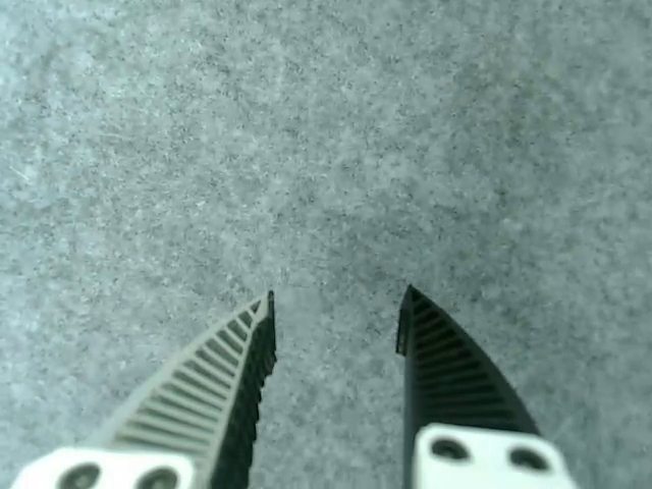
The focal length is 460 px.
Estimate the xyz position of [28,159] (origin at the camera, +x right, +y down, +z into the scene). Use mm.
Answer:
(-108, -31, 168)

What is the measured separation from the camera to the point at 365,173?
0.18m

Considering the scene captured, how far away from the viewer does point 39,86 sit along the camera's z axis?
16.5 cm

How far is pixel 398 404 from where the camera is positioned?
189mm

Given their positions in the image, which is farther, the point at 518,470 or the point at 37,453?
the point at 37,453

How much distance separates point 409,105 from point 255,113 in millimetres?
60

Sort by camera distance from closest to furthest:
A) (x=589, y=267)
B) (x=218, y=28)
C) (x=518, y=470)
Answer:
(x=518, y=470)
(x=218, y=28)
(x=589, y=267)

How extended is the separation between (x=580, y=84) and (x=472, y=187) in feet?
0.20

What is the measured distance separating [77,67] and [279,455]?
0.542ft

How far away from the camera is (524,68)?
183 millimetres

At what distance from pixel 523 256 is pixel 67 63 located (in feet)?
0.62

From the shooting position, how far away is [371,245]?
18.1 cm

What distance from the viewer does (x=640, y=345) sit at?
0.20 meters

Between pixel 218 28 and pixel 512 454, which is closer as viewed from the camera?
pixel 512 454

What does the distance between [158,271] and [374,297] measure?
0.08 m

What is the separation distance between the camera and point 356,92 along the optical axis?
0.18 meters

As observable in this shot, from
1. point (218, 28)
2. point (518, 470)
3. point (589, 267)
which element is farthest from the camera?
point (589, 267)

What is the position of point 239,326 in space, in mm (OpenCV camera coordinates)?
(-21, 20, 113)

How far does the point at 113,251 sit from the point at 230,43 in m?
0.09

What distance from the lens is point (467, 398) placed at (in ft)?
0.29

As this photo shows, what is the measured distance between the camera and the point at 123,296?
0.574ft

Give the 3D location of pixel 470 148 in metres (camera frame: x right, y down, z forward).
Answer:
(0.058, -0.038, 0.183)

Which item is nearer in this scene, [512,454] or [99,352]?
[512,454]
